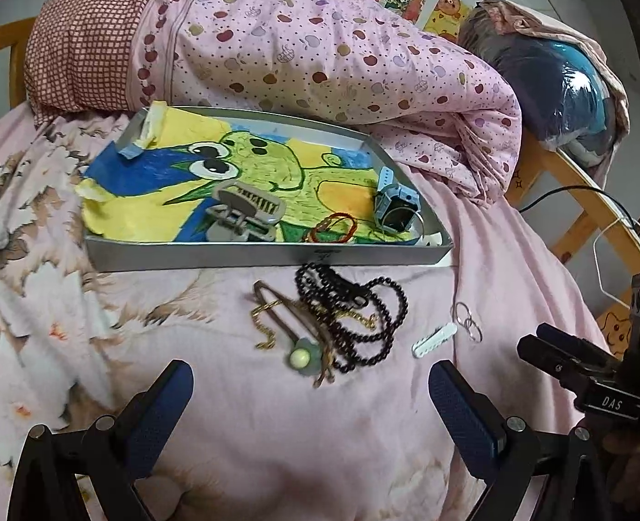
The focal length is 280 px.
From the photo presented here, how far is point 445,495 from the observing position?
12.8cm

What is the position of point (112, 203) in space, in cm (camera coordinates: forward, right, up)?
(18.4, -17.1, 5.1)

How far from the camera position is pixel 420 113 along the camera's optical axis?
450 mm

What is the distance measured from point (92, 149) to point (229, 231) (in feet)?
0.795

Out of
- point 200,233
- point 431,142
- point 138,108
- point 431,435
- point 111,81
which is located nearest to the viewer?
point 431,435

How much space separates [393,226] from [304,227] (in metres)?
0.099

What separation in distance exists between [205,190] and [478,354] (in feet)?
1.020

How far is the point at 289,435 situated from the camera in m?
0.136

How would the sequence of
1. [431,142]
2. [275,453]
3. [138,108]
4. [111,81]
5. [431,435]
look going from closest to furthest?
[275,453] < [431,435] < [111,81] < [138,108] < [431,142]

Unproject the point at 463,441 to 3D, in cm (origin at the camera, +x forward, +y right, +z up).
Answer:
(6.9, 4.8, -5.8)

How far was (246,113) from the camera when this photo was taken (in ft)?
1.116

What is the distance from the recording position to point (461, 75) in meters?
0.329

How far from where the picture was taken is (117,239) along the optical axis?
174mm

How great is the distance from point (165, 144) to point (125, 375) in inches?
10.90

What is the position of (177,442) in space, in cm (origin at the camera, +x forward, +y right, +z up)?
(10.7, -7.1, -9.0)

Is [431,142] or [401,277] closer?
[401,277]

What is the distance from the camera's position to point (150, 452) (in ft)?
0.194

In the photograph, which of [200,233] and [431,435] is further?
[200,233]

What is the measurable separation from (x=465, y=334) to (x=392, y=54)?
36.6 cm

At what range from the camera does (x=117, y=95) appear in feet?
0.865

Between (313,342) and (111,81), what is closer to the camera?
(313,342)

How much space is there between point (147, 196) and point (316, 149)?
25.1 cm

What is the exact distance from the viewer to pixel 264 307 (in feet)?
0.633
